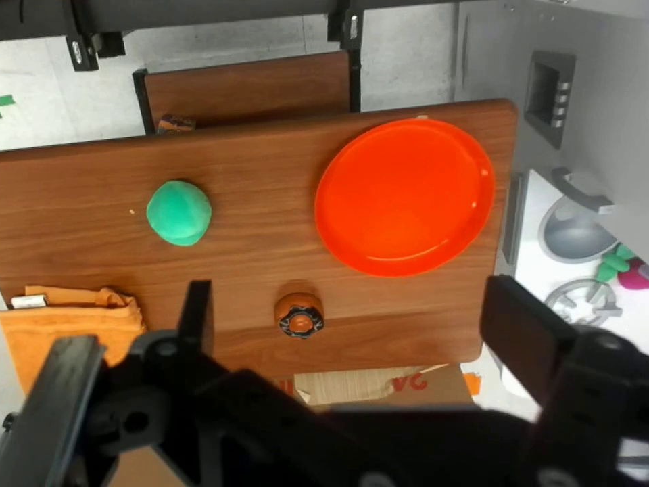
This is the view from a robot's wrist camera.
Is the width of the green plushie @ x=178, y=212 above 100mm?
No
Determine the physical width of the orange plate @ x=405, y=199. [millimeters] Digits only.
187
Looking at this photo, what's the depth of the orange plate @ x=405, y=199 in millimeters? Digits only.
536
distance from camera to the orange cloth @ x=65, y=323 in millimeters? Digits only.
608
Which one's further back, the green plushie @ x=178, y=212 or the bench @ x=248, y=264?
bench
